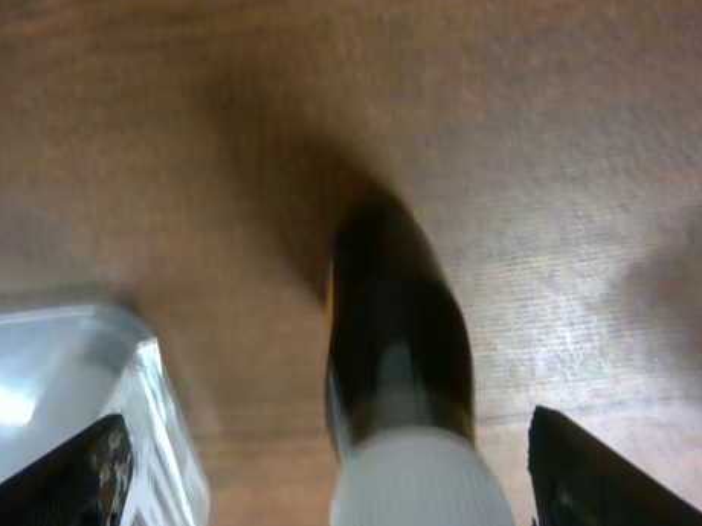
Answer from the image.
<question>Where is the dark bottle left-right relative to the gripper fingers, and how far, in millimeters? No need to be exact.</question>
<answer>right 17</answer>
